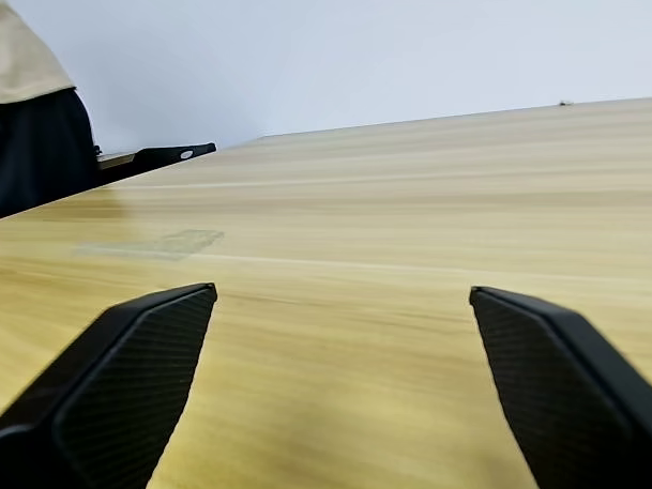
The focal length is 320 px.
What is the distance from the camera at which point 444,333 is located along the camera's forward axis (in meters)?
0.145

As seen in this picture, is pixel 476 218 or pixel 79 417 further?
pixel 476 218

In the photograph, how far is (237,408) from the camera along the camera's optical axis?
124 mm

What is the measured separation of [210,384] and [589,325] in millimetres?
134

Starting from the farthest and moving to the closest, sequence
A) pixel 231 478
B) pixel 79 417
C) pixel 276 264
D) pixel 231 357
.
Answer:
pixel 276 264 → pixel 231 357 → pixel 231 478 → pixel 79 417

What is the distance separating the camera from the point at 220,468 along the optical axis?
0.340 ft

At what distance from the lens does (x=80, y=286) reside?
237 mm

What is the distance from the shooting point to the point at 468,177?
1.083ft

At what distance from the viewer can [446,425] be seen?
0.347 ft

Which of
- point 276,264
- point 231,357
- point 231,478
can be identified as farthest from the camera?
point 276,264

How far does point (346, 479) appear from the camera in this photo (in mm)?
95

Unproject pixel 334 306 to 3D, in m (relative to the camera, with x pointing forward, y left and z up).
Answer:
(0.173, -0.005, -0.034)

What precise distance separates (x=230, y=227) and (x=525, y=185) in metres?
0.268

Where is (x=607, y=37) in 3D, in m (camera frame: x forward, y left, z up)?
(0.502, -0.437, 0.321)

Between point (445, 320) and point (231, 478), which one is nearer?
point (231, 478)

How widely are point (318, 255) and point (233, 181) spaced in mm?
274

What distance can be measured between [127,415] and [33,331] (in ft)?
0.632

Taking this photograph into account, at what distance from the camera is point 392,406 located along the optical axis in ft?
0.379

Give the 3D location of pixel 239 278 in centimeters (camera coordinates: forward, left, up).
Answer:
(21.4, 5.7, -2.3)

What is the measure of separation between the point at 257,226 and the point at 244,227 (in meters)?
0.013

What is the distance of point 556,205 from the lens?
0.241 m

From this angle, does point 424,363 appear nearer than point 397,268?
Yes

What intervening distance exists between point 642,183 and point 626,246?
0.388 ft
